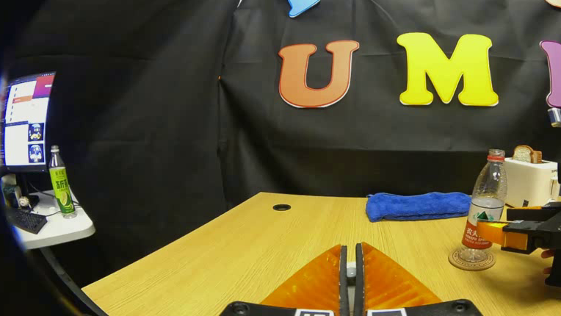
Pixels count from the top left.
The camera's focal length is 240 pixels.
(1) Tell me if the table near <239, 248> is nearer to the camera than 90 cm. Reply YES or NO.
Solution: YES
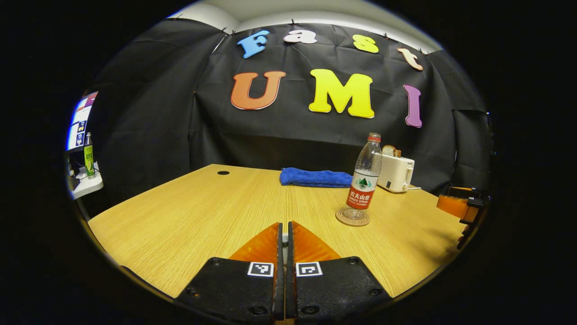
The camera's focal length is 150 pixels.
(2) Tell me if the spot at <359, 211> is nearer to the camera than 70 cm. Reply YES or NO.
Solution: YES
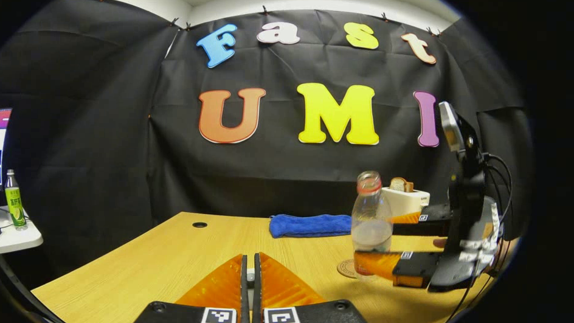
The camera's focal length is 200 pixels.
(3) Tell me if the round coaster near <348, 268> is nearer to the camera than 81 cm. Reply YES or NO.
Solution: YES
